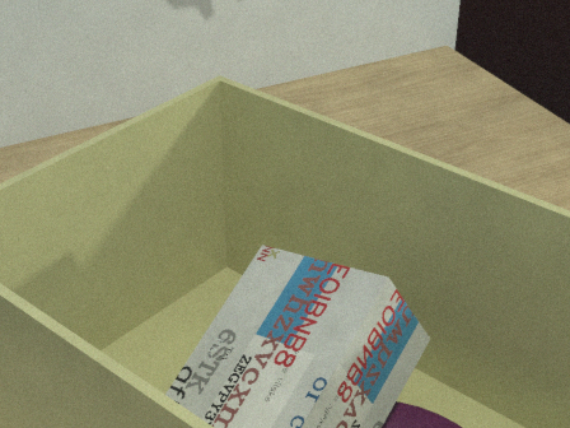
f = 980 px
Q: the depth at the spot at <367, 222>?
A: 671 mm
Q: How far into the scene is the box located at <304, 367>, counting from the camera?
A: 529 mm
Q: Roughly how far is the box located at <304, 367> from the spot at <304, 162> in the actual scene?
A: 196 mm
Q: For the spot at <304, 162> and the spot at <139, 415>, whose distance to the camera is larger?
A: the spot at <304, 162>
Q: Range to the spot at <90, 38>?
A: 955 mm
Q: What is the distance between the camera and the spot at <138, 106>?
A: 1017 mm
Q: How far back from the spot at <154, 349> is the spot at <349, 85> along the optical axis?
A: 363 mm
